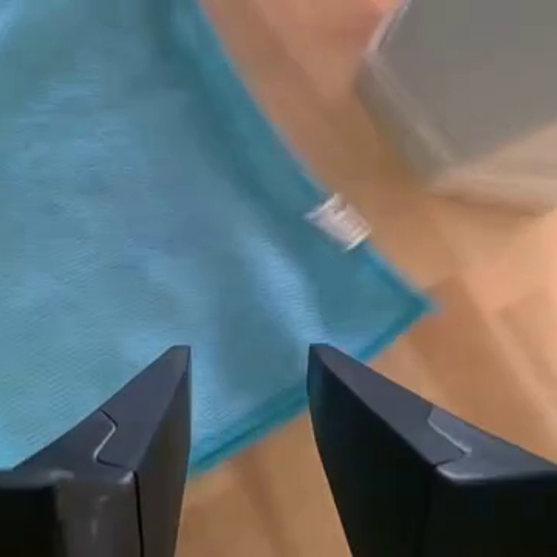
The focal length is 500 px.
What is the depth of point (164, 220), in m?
0.210
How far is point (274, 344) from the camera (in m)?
0.196
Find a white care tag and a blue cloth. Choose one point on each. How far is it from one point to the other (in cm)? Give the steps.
White care tag: at (333, 215), depth ≈ 21.8 cm
Blue cloth: at (51, 191), depth ≈ 20.9 cm
Offset across the image ≈ 12.0 cm
Depth offset = 21.8 - 20.9 = 0.9 cm
Total distance = √(offset across the image² + depth offset²) = √(12.0² + 0.9²) = 12.0 cm
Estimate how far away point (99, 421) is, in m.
0.070
